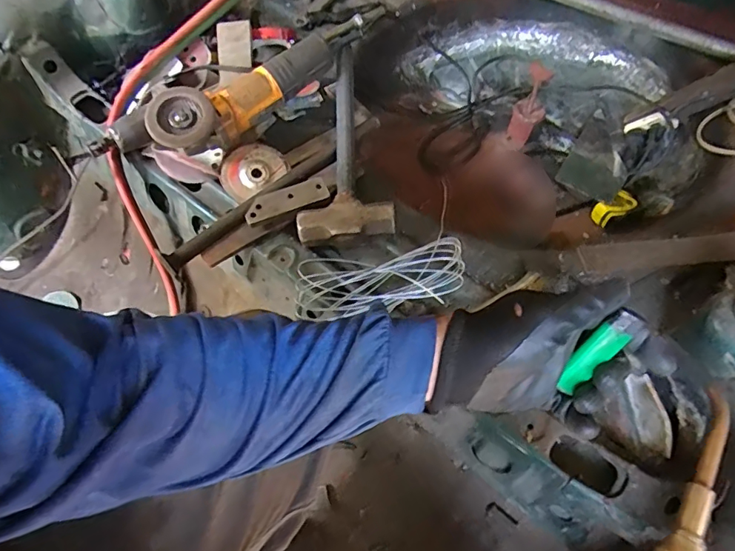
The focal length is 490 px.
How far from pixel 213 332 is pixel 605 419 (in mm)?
444

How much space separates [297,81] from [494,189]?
15.64 inches

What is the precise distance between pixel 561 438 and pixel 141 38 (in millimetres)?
885

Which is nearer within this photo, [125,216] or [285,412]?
[285,412]

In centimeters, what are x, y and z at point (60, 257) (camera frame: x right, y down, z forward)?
(-60.8, -3.6, 97.0)

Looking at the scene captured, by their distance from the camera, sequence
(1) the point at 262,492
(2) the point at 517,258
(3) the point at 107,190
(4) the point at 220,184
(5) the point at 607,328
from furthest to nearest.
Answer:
(3) the point at 107,190
(4) the point at 220,184
(2) the point at 517,258
(1) the point at 262,492
(5) the point at 607,328

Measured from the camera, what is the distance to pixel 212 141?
674 mm

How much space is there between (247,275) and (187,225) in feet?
0.495

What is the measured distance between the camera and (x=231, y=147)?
716 millimetres

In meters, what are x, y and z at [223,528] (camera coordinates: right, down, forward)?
(-0.113, 0.198, 0.383)

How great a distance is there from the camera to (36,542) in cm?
31.9

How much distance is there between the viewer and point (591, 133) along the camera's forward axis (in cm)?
90.0

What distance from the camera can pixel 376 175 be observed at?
90.7cm

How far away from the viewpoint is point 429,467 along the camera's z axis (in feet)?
2.113

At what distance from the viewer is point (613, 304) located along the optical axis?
34.2 cm

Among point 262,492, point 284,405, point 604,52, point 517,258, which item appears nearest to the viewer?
point 284,405

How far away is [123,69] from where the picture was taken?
84.1 centimetres

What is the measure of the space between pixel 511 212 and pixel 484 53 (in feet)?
1.325

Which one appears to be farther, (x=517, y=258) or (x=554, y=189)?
(x=554, y=189)

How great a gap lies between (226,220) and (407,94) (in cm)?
54.4

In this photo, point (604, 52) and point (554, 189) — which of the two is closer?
point (554, 189)

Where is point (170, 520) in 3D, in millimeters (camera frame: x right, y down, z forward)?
(-146, 182, 364)

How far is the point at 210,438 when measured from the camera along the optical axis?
308 mm
